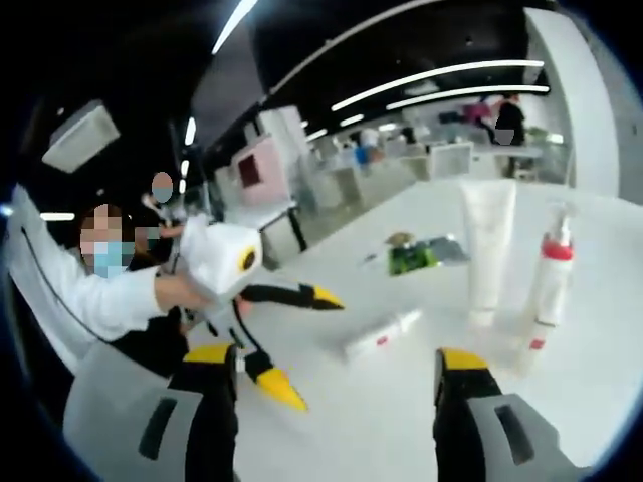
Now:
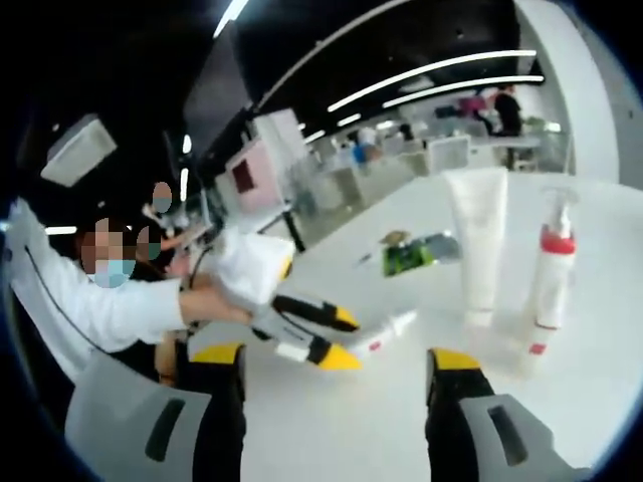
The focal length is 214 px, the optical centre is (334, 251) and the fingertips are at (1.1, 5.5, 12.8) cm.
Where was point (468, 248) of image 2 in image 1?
[476, 253]
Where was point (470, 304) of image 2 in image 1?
[475, 305]
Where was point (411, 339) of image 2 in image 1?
[417, 335]
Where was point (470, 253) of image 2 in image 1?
[478, 257]
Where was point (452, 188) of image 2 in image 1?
[466, 196]
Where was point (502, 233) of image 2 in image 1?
[509, 240]
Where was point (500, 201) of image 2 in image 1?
[509, 210]
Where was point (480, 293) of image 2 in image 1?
[486, 295]
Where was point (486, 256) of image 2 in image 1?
[493, 261]
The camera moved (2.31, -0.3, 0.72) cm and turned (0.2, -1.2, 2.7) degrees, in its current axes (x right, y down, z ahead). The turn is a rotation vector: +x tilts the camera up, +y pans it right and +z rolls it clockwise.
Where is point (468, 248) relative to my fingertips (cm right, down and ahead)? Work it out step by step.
Match in image 1: (476, 253)
Lens distortion: too large to triangulate
Estimated depth ≈ 17.8 cm
Right of the camera ≈ 13.0 cm
Down from the camera ≈ -0.3 cm
Offset = (right, down, depth) − fingertips = (13.0, -0.3, 17.8) − (1.1, 5.5, 12.8) = (11.9, -5.8, 5.0) cm
If I closed now, would that point be between the fingertips? no
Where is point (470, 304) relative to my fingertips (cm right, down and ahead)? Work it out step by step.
Match in image 1: (475, 305)
Lens distortion: too large to triangulate
Estimated depth ≈ 20.5 cm
Right of the camera ≈ 15.7 cm
Down from the camera ≈ 6.1 cm
Offset = (right, down, depth) − fingertips = (15.7, 6.1, 20.5) − (1.1, 5.5, 12.8) = (14.6, 0.6, 7.7) cm
If I closed now, would that point be between the fingertips? no
